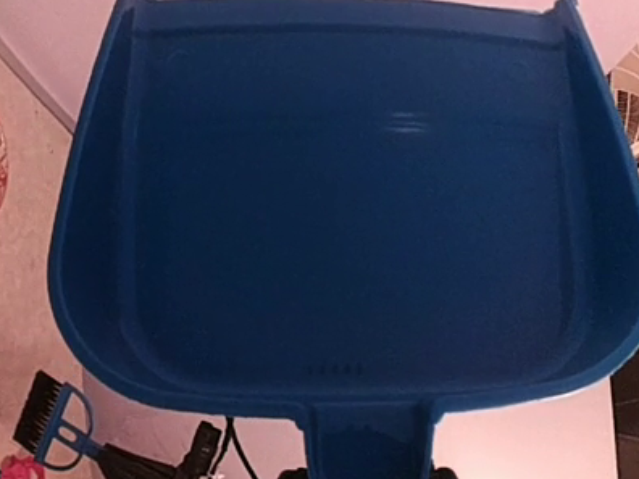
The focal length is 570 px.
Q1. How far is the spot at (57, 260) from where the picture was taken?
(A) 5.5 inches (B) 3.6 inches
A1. B

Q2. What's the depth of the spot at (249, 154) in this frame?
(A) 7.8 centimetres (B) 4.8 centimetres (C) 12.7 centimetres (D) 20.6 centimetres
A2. C

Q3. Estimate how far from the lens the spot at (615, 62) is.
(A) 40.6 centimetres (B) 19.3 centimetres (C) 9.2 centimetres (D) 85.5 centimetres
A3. D

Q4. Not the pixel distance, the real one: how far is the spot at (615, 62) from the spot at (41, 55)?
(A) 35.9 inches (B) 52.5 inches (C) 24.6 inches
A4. A

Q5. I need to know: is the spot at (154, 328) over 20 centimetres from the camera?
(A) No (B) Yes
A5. A

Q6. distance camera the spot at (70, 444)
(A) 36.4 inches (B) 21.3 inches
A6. B

